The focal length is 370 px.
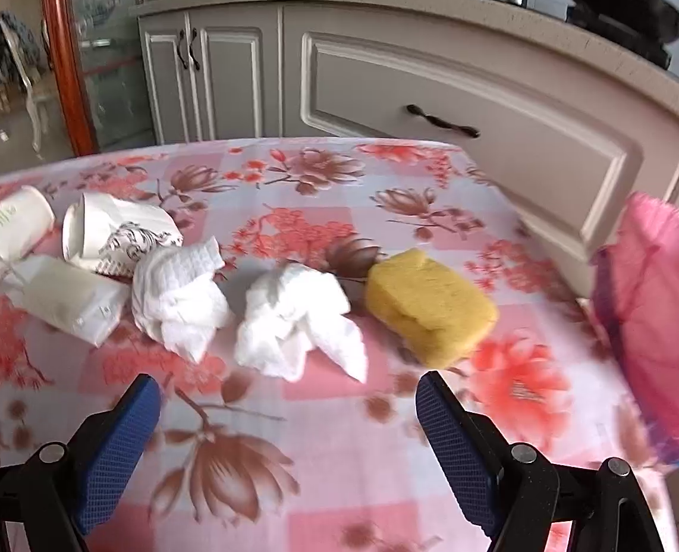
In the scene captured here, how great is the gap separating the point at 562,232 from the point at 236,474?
1.765ft

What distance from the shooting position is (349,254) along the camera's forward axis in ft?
0.832

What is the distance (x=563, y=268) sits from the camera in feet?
1.661

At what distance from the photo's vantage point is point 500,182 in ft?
1.703

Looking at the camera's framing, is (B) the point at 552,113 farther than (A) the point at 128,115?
No

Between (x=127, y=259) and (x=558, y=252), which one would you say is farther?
(x=558, y=252)

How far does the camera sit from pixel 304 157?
0.358m

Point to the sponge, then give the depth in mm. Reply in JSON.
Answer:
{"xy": [431, 307], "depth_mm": 182}

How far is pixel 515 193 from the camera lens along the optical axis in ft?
1.676

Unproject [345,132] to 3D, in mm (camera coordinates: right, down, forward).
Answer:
(16, -276, 675)

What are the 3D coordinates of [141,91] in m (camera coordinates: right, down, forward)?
(-0.796, -0.785, 1.228)

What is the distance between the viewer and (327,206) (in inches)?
11.58

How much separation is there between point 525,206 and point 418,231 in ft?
1.082

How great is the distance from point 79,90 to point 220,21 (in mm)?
731

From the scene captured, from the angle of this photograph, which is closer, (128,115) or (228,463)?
(228,463)

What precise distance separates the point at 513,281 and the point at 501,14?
1.184ft

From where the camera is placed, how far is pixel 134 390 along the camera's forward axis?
92mm

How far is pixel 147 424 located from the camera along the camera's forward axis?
9.4 centimetres
